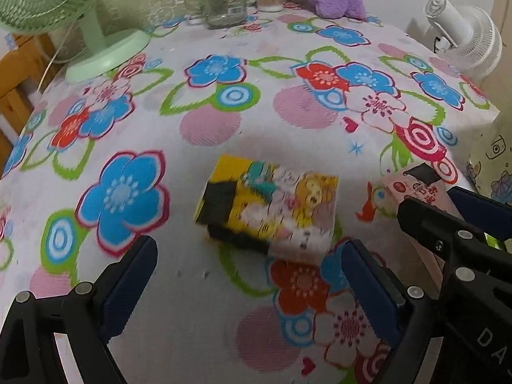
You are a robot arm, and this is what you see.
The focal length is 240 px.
Q: Report the longest visible dimension of the yellow cartoon tissue pack seen at (285, 208). Roughly is fine.
A: The longest side of the yellow cartoon tissue pack seen at (285, 208) is approximately 3 in.
